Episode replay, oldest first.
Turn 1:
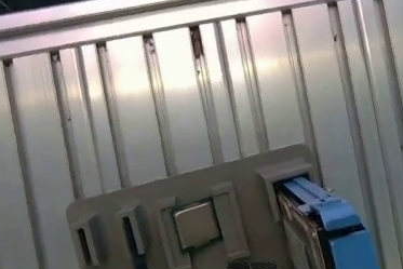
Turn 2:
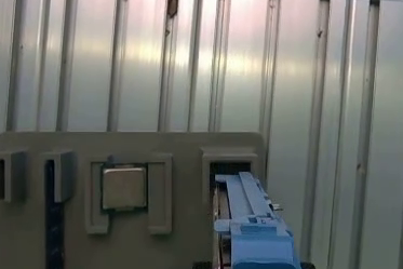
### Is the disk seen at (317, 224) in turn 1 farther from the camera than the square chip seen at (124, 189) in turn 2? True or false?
False

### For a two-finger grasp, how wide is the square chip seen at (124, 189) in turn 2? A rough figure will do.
0.03 meters

